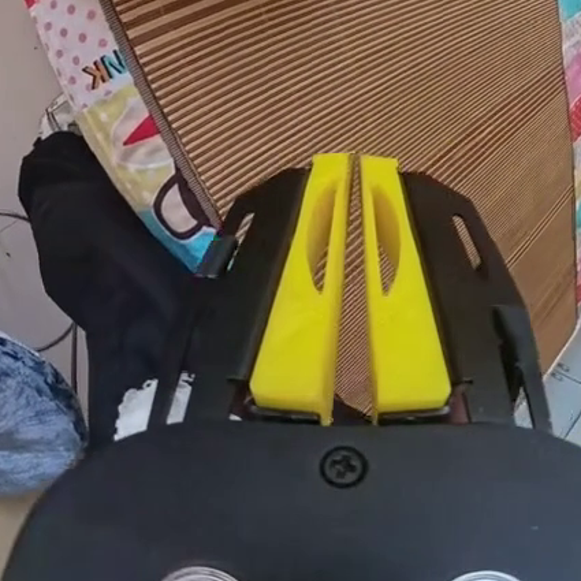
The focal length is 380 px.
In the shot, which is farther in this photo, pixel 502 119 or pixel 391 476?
pixel 502 119

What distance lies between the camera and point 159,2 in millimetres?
275

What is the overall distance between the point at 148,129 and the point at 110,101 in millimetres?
45

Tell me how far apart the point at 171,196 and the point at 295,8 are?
9.21 inches

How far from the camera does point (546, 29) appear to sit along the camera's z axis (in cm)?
50.5

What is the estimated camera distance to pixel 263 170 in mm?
389

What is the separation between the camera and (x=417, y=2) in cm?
37.4

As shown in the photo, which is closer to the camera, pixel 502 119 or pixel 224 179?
pixel 224 179

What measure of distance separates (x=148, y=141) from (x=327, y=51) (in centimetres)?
21.6

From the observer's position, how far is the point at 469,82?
0.472m

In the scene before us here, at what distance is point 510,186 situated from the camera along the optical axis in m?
0.623

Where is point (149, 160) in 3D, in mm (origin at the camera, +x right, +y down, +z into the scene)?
(-140, -116, 349)

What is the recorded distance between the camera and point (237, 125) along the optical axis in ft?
1.190

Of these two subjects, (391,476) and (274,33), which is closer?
(391,476)

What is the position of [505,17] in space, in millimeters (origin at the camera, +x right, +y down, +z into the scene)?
(348, -432, 448)

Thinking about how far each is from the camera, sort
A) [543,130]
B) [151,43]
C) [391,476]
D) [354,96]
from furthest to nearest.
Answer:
1. [543,130]
2. [354,96]
3. [151,43]
4. [391,476]

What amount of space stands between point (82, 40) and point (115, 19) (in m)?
0.036

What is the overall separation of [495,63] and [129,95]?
545 millimetres

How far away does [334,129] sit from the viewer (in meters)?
0.411

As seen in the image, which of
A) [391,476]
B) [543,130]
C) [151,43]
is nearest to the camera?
[391,476]

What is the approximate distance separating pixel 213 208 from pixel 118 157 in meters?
0.109

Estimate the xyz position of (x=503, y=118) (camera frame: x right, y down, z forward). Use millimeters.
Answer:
(365, -280, 541)

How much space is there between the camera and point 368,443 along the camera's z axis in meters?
0.059
